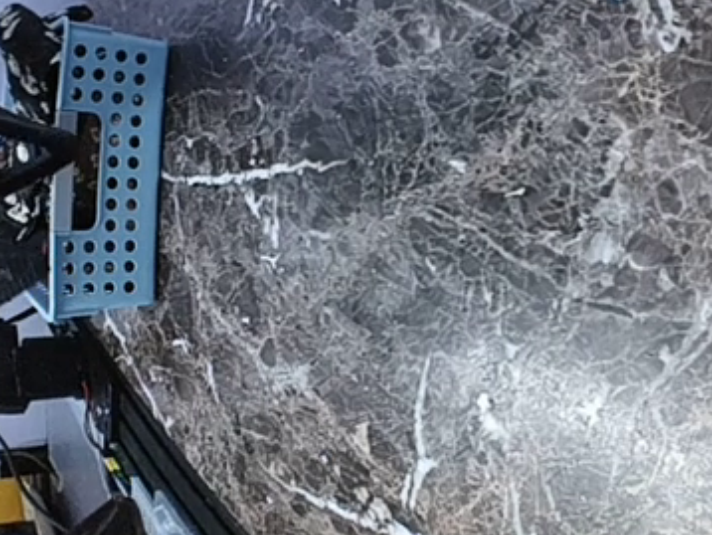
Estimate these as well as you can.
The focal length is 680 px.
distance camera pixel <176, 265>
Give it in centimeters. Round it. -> Approx. 46 cm.
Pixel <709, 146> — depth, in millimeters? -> Approx. 172 mm.
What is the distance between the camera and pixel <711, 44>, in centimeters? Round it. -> Approx. 17 cm.
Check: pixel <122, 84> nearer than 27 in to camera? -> Yes.
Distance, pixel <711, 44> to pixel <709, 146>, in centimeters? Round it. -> Approx. 3 cm.
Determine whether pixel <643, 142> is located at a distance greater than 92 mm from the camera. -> Yes.
